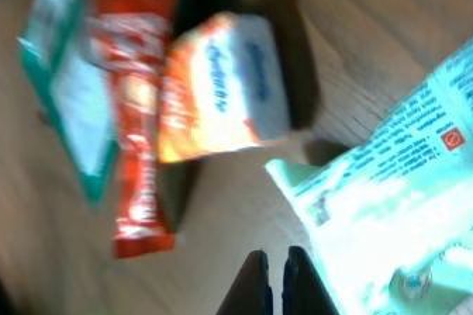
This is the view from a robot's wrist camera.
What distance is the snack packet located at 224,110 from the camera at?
0.180 m.
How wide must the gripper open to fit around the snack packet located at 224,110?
0.052 m.
